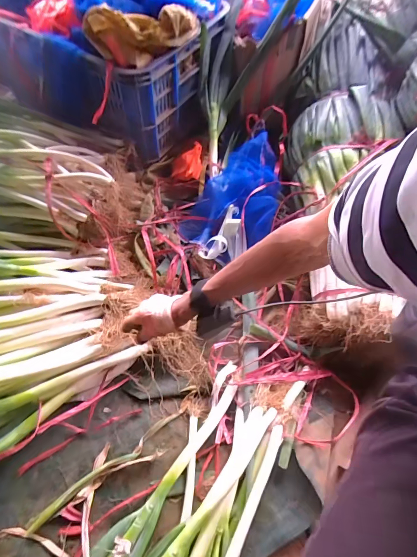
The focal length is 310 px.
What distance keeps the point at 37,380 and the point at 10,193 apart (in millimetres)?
431

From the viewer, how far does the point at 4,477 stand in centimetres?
53.6

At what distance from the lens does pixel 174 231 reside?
0.765 meters

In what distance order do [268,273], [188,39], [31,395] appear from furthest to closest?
[188,39] > [31,395] > [268,273]

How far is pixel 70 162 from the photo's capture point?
0.732 metres

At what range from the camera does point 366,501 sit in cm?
25.6

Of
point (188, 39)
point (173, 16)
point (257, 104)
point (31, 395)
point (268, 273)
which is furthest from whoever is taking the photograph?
point (257, 104)

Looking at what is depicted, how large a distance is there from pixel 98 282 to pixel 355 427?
605 millimetres

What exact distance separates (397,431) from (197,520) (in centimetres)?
36.6

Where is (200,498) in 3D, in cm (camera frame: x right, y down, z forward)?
(-1.6, 40.5, 54.8)

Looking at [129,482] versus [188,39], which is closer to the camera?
[129,482]

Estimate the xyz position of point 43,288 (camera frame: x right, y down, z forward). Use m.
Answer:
(-0.362, 0.021, 0.649)

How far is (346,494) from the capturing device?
26.7 cm

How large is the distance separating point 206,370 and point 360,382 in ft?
1.064

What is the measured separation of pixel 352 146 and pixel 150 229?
0.495m

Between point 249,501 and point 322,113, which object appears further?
point 322,113

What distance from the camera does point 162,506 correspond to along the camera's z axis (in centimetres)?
53.5

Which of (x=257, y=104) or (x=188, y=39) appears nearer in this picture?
(x=188, y=39)

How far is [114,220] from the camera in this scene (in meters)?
0.737

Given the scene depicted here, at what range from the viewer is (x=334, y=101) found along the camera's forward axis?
78.1 cm

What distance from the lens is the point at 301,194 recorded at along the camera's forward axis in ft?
2.510

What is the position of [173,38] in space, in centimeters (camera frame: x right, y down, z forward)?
(-7.6, -49.1, 65.7)

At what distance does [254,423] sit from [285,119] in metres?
0.734
